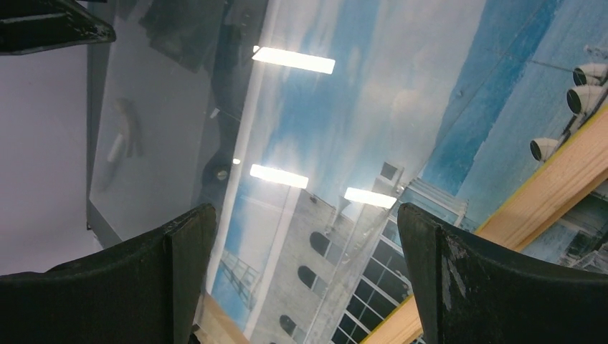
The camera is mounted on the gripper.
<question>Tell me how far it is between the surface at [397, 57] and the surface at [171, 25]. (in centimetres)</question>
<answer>20.3 centimetres</answer>
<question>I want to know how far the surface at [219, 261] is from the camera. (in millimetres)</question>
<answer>338 millimetres</answer>
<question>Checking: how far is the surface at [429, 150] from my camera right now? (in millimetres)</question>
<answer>181 millimetres</answer>
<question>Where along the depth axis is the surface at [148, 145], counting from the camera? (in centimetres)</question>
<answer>32.8 centimetres</answer>
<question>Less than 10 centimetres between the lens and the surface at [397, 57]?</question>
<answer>No</answer>
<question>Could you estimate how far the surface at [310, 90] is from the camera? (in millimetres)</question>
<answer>230 millimetres</answer>
